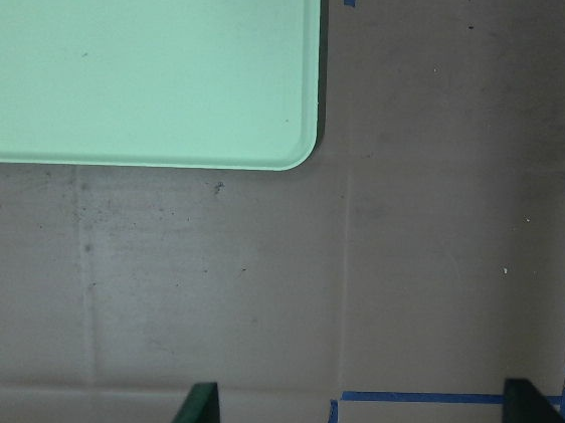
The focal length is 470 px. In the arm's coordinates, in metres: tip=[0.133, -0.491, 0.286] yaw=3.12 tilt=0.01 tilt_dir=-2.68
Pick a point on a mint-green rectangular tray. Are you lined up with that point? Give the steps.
Mint-green rectangular tray: at (124, 72)
Where the gripper would land: (335, 250)
Offset right in the image: about -0.185 m
Offset up in the image: about 0.168 m
Image right, in the arm's axes = (cos(yaw), sin(yaw)) = (cos(3.12), sin(3.12)) = (-1.000, 0.022)
Image up, in the arm's axes = (-sin(yaw), cos(yaw)) = (-0.022, -1.000)
Move = offset right * image right + offset up * image up = -0.185 * (-1.000, 0.022) + 0.168 * (-0.022, -1.000) = (0.181, -0.172) m
Target = tip + move = (0.133, -0.491) + (0.181, -0.172) = (0.314, -0.663) m
Distance to move = sqrt(0.181^2 + (-0.172)^2) = 0.250 m
Lined up (within 0.02 m)? 0.250 >= 0.02, so no
